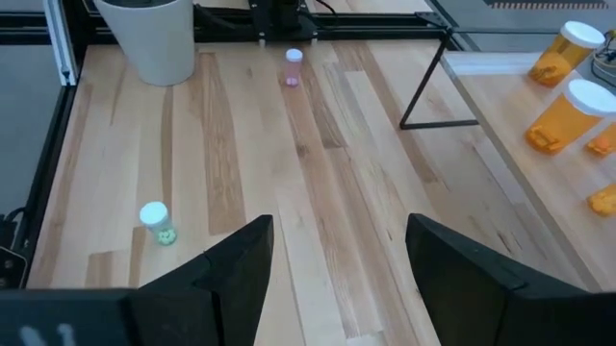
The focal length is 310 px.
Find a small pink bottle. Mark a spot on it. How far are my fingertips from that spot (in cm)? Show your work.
Where the fingertips would meet: at (342, 228), depth ≈ 10.9 cm
Small pink bottle: at (294, 56), depth ≈ 51.3 cm
Ahead = object depth - fingertip depth = 51.3 - 10.9 = 40.4 cm
Right of the fingertips ≈ -4.0 cm
Down from the fingertips ≈ -21.4 cm
Distance = sqrt(ahead^2 + right^2 + down^2) = sqrt(40.4^2 + (-4.0)^2 + (-21.4)^2) = 45.9 cm
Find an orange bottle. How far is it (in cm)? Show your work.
Location: (584, 104)
Edges: (557, 97), (581, 134)
Size in pixels = sqrt((581 - 557)^2 + (134 - 97)^2) = 44 px
Real size ≈ 4.3 cm
Depth = focal length * real size / size in pixels = 310 * 4.3 / 44 = 30.3 cm
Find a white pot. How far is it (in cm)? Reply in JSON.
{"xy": [150, 29], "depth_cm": 42.1}
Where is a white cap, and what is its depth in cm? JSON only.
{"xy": [580, 34], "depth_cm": 35.8}
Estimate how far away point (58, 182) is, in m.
0.391
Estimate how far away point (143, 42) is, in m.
0.437
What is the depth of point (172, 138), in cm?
45.5
